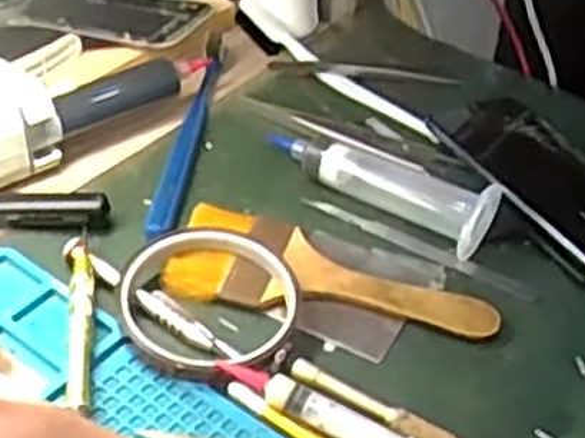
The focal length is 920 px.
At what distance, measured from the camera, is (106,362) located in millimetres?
416

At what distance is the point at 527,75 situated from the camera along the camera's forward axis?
627 millimetres

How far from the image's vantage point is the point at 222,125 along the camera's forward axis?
0.564m

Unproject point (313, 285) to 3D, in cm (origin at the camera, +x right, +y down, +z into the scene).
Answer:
(1.1, 3.4, 46.3)

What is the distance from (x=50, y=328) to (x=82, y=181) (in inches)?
4.69

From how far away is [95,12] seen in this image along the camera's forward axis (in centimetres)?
63.9

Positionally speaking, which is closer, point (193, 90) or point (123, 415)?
point (123, 415)

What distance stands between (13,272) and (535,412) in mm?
258

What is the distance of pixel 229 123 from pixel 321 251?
0.120m

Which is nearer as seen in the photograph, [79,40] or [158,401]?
[158,401]

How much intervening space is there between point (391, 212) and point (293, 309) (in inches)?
3.95

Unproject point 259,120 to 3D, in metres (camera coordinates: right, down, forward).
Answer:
(-0.020, -0.059, 0.566)

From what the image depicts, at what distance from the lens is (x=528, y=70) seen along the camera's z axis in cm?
62.7

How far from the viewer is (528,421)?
0.416 metres

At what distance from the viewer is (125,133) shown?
1.774ft

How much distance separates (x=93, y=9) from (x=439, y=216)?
11.71 inches

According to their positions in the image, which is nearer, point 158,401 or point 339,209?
point 158,401

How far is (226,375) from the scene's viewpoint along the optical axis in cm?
40.9

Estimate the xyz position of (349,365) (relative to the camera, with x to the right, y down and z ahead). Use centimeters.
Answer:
(2.7, 6.9, 43.2)

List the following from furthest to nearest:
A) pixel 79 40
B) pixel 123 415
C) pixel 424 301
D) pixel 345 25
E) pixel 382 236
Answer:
pixel 345 25, pixel 79 40, pixel 382 236, pixel 424 301, pixel 123 415

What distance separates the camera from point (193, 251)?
0.466 metres

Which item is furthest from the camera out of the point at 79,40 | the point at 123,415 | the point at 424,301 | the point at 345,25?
the point at 345,25

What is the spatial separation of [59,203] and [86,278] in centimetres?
5.5
